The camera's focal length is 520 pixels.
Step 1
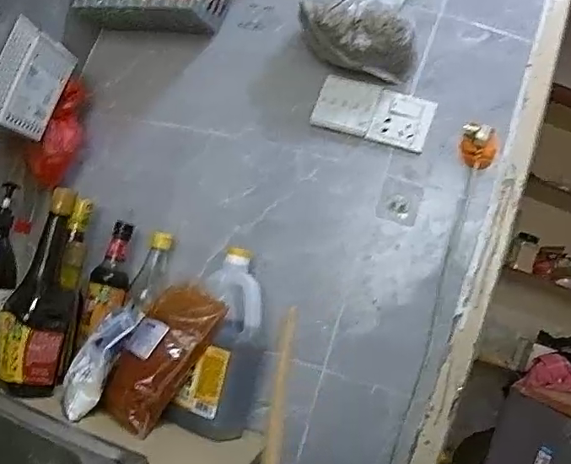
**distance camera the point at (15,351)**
59.0 centimeters or so.

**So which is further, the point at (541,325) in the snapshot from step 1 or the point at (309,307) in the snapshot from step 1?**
Probably the point at (541,325) in the snapshot from step 1.

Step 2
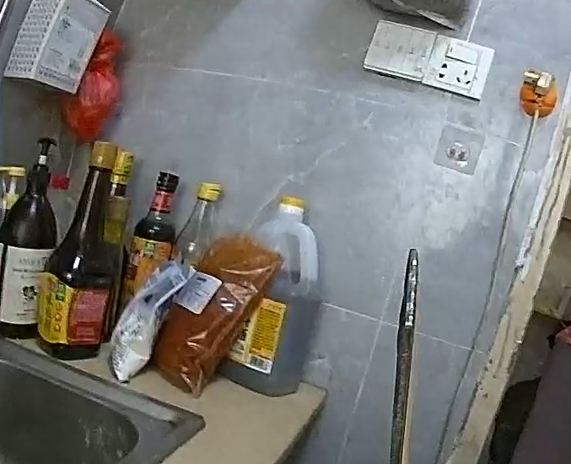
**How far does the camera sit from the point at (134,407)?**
It's roughly 52.0 centimeters from the lens.

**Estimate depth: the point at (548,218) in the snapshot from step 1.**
Maybe 199.2 centimeters.

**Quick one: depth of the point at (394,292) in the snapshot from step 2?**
Roughly 71.1 centimeters.

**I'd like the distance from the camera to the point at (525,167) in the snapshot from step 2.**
The depth is 67.5 centimeters.

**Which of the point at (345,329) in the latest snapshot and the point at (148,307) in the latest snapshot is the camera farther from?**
It's the point at (345,329) in the latest snapshot.

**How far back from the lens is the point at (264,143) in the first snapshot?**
Depth: 79.8 centimeters.

